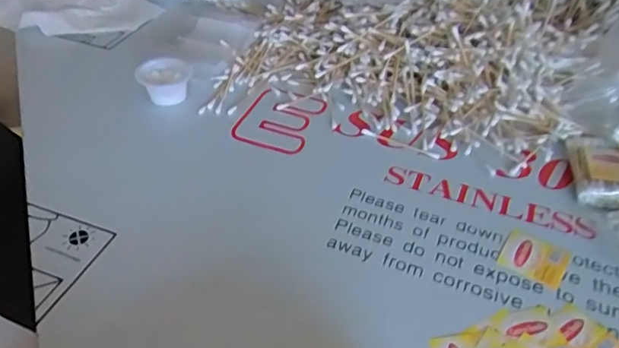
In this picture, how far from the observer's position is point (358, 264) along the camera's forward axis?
0.387m

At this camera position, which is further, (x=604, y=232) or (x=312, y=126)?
(x=312, y=126)

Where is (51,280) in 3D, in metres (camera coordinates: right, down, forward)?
(-0.177, 0.073, 0.358)

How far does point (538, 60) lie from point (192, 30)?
1.228 feet

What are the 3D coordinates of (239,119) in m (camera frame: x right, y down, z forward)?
(-0.066, -0.051, 0.495)

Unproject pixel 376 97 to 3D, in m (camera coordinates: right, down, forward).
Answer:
(0.065, -0.074, 0.512)

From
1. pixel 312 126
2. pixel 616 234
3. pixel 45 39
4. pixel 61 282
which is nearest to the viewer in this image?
pixel 61 282

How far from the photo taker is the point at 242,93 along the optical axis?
53.3 cm

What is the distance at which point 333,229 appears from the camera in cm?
40.2

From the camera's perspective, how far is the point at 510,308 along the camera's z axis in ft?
1.180

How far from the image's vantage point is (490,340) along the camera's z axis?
1.107ft

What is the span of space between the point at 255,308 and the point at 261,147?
14.2 centimetres

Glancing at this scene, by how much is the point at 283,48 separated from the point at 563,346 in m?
0.395

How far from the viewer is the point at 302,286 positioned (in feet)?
1.384

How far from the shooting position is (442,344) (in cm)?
33.3

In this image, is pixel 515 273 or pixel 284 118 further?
pixel 284 118

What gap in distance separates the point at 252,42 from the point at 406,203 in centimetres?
27.3

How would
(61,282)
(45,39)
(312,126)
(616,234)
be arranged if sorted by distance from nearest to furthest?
(61,282), (616,234), (312,126), (45,39)

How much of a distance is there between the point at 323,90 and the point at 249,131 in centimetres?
8.8

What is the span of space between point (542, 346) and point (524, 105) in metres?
0.230

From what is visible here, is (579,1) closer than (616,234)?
No

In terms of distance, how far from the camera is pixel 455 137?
0.476 meters

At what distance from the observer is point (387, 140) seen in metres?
0.481
